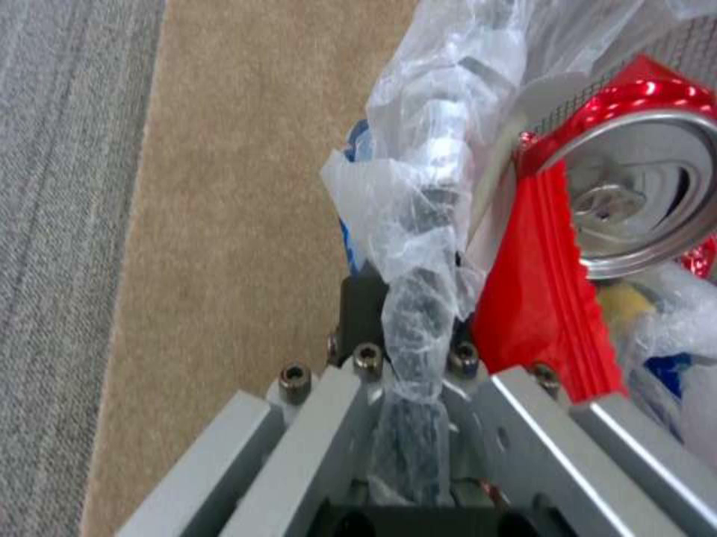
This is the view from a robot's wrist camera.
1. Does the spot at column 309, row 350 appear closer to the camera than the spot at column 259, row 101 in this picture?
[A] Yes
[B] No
A
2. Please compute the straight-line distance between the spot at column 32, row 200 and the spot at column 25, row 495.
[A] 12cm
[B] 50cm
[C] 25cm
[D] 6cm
C
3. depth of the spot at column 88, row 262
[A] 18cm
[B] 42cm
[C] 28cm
B
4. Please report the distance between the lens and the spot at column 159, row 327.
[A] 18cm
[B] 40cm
B
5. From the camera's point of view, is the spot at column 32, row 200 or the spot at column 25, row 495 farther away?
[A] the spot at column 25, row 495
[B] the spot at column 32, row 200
B
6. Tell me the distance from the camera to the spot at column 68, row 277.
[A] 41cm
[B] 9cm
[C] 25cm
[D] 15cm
A
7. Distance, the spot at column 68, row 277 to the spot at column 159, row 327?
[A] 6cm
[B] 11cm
B
